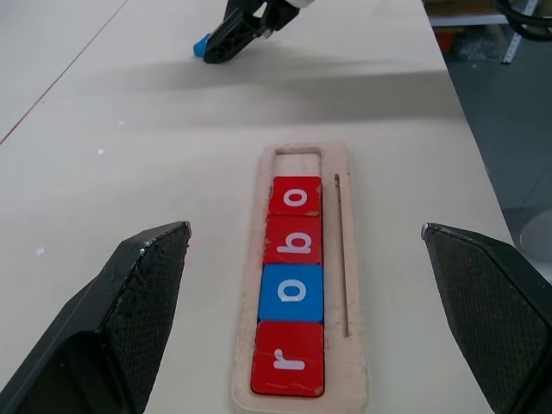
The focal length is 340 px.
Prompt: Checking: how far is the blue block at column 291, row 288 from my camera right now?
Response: The camera is 0.169 m from the blue block at column 291, row 288.

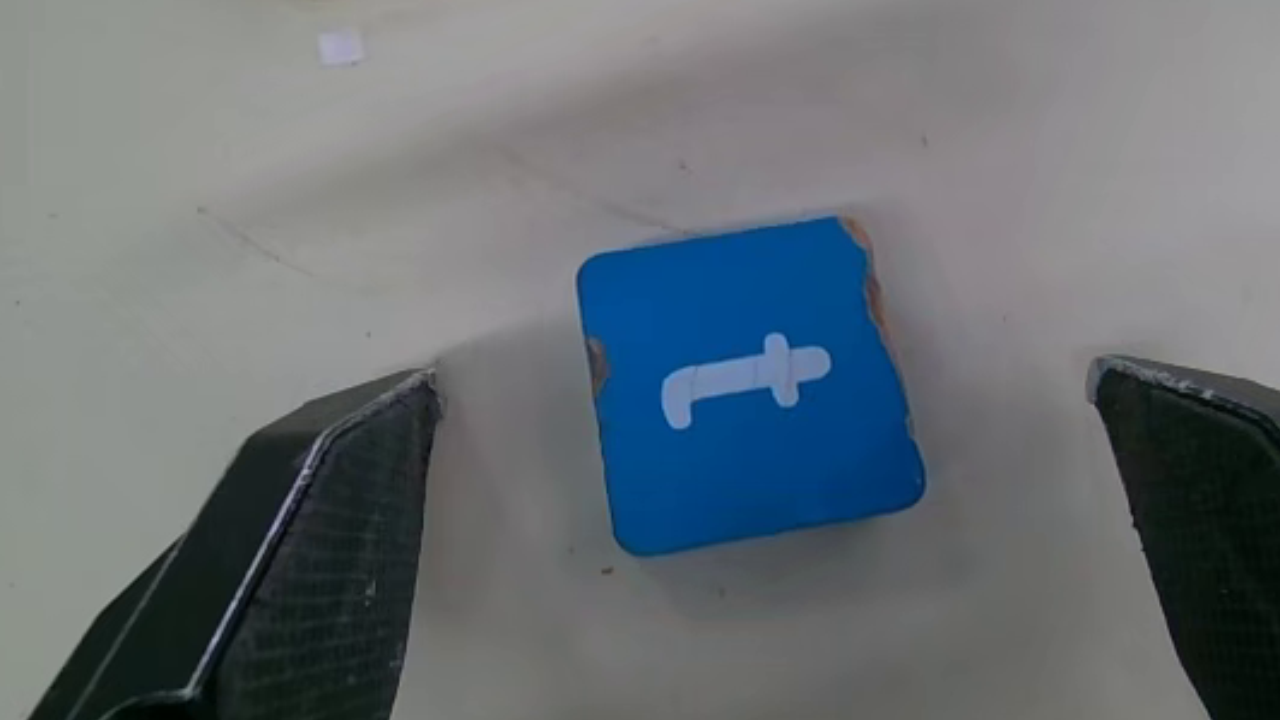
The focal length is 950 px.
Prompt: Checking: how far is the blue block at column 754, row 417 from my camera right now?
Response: The camera is 0.094 m from the blue block at column 754, row 417.

